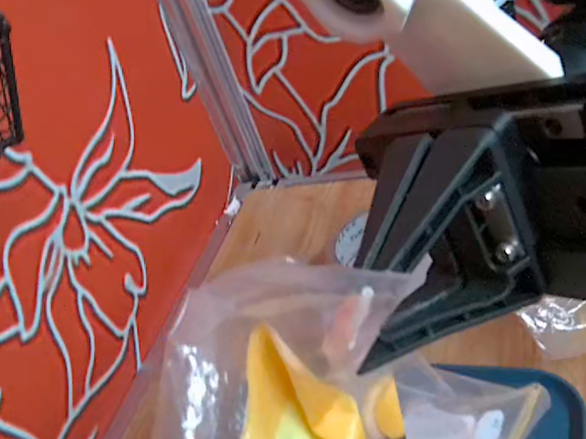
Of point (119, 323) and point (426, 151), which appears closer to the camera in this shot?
point (426, 151)

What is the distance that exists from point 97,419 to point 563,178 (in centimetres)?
47.4

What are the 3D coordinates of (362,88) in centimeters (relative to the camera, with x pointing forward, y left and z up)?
(71.8, -7.6, 13.0)

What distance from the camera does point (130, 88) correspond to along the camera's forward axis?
2.137 feet

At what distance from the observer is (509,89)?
0.230 m

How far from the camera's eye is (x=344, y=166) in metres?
0.782

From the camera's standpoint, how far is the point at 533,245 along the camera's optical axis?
0.742 feet

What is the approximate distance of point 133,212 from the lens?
0.632m

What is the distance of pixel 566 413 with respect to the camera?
39.5 centimetres

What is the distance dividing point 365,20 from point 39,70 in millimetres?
414

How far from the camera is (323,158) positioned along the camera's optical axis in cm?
78.8

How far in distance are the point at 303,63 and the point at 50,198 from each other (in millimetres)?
322

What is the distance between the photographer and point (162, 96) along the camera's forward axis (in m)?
0.700

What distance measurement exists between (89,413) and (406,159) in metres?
0.433

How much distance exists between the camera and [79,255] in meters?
0.562

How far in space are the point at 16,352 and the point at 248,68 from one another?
0.408 metres

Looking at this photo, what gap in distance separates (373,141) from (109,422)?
0.423 metres

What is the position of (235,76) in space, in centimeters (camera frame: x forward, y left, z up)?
(75.8, 6.9, 15.1)

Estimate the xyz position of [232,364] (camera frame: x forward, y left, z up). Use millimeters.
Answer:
(177, 18, -41)
